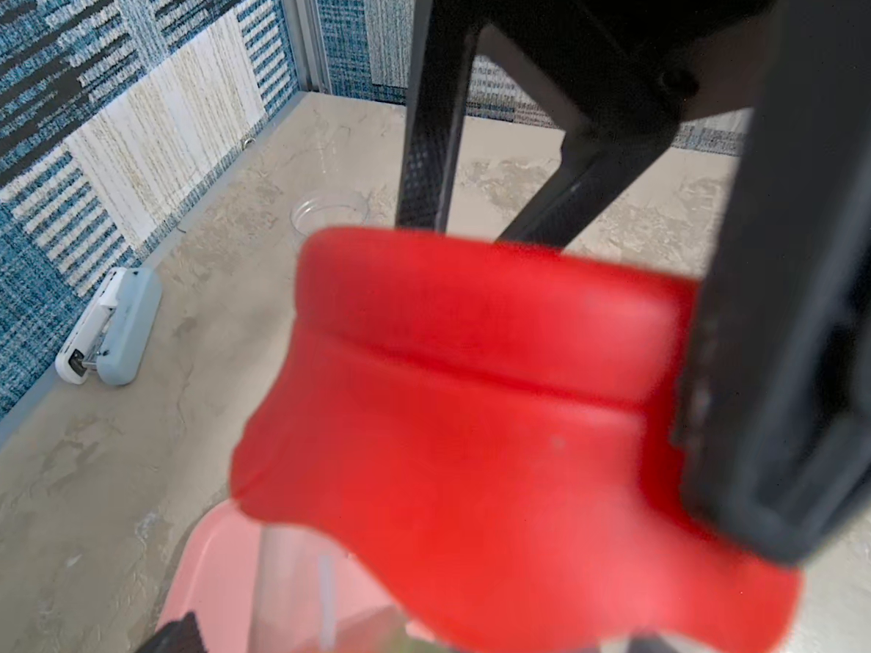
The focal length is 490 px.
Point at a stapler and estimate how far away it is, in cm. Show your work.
Position in the image: (108, 326)
Edge pixels: (81, 315), (147, 339)
Apparent size = √((147 - 81)² + (339 - 315)²) = 70 px
Real size ≈ 5.3 cm
Distance = focal length · real size / apparent size = 490 · 5.3 / 70 = 37.1 cm
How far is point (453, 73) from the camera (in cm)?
10.2
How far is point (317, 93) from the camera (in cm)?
63.5
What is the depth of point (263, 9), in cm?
56.9
